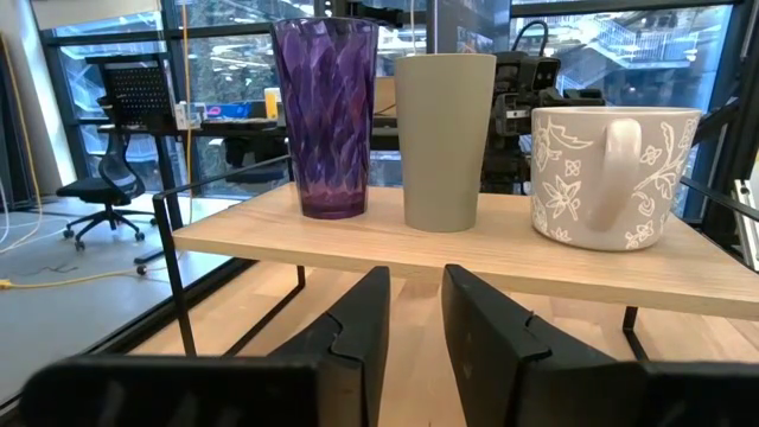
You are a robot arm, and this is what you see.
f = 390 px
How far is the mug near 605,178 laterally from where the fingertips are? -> right: 4.8 inches
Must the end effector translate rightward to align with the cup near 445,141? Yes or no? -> yes
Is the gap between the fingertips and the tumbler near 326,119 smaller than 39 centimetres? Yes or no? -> yes
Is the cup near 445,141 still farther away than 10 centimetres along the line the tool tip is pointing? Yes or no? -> yes
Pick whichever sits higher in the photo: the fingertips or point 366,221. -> point 366,221
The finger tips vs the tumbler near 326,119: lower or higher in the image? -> lower
